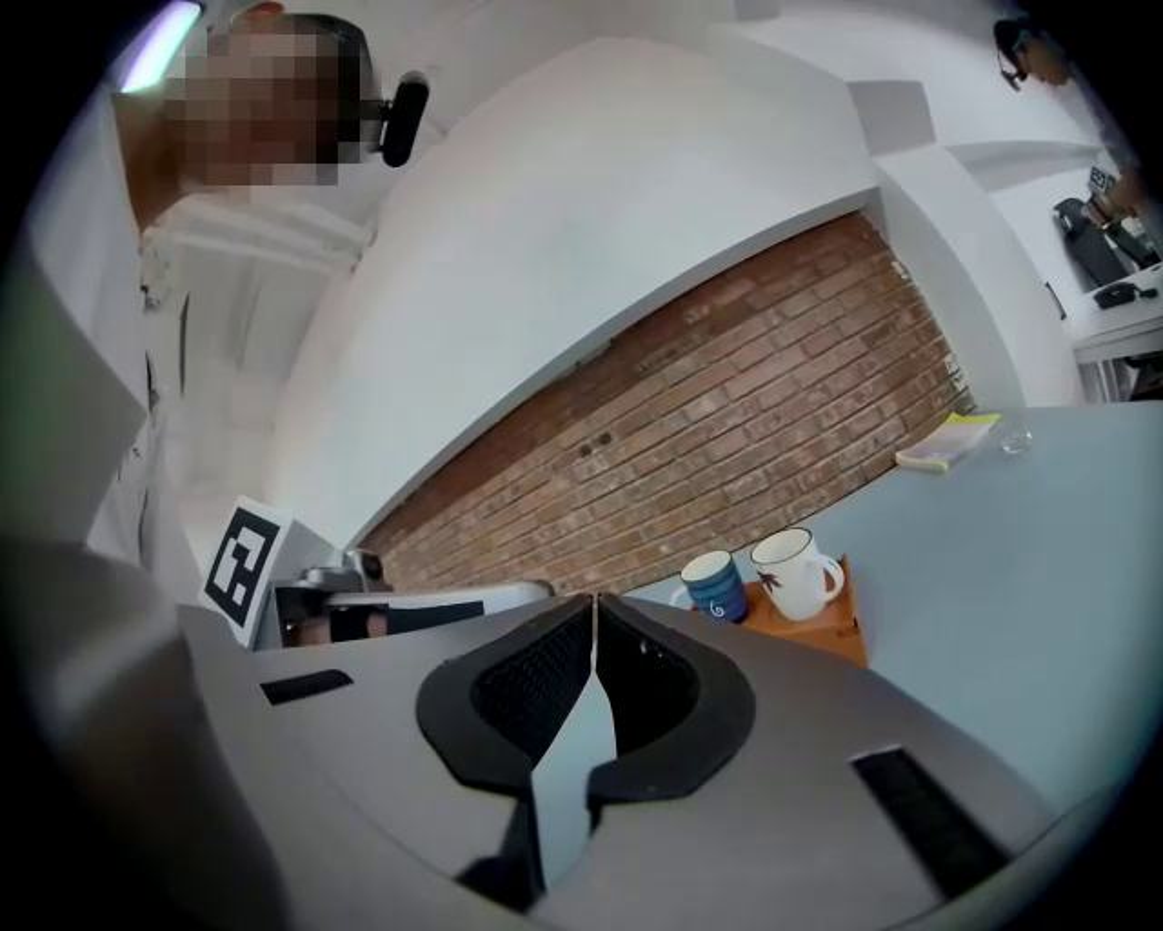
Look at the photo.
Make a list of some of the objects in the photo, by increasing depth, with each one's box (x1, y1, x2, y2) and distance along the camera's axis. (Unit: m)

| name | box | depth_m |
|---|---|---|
| white mug | [750, 527, 845, 622] | 0.248 |
| blue mug | [671, 551, 747, 624] | 0.319 |

